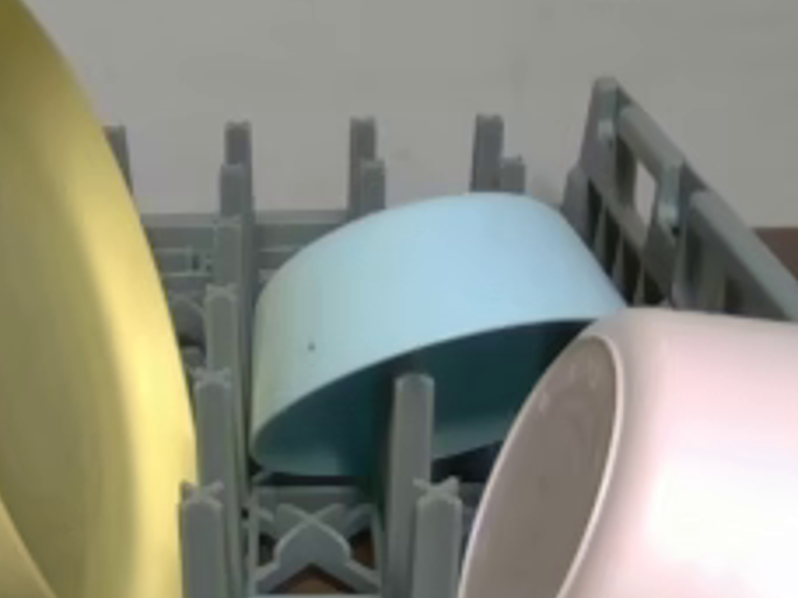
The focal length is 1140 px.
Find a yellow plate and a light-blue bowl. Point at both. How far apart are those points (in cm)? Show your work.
Yellow plate: pixel (19, 337), depth ≈ 31.9 cm
Light-blue bowl: pixel (453, 285), depth ≈ 29.9 cm
Offset in the image plane ≈ 11.8 cm
Depth offset = 31.9 − 29.9 = 2.0 cm
Straight-line distance = √(offset in the image plane² + depth offset²) = √(11.8² + 2.0²) = 12.0 cm
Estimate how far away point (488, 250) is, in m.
0.306
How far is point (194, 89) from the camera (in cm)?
57.6
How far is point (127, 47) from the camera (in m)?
0.569
